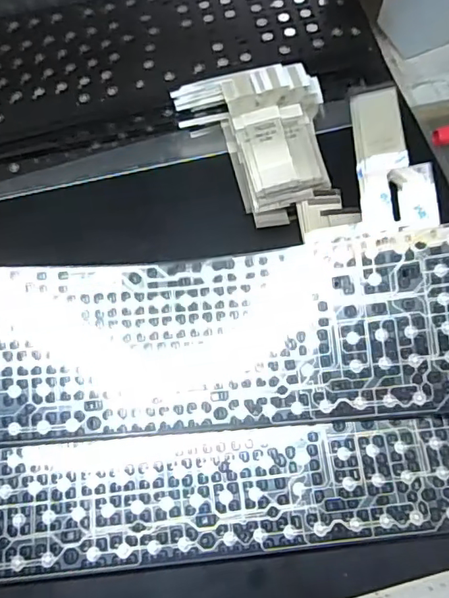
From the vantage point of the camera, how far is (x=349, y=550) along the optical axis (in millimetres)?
309

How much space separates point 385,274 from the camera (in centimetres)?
34.9

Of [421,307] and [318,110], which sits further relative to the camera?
[318,110]

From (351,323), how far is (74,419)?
20.0 centimetres

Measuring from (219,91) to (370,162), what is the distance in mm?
140

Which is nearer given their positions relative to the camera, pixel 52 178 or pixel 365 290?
pixel 365 290

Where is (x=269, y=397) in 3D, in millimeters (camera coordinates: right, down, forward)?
(31, 67, 344)

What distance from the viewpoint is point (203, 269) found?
0.375 m

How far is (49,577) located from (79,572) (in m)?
0.019

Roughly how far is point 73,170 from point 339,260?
9.23 inches

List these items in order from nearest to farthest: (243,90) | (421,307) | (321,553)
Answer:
(321,553), (421,307), (243,90)

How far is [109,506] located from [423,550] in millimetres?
200

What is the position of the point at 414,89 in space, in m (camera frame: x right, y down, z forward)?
(0.170, -0.186, 0.475)

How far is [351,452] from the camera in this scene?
331 millimetres

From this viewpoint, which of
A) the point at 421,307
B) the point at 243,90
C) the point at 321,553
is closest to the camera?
the point at 321,553

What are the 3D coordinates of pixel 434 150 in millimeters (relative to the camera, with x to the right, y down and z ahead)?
(175, -123, 439)

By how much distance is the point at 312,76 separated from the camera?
0.430 metres

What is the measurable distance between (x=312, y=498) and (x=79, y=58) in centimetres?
39.8

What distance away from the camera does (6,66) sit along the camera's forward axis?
455 mm

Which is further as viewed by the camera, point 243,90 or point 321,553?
point 243,90

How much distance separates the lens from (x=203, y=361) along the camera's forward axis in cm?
35.3

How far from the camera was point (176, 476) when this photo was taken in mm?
328

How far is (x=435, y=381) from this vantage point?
0.332 meters
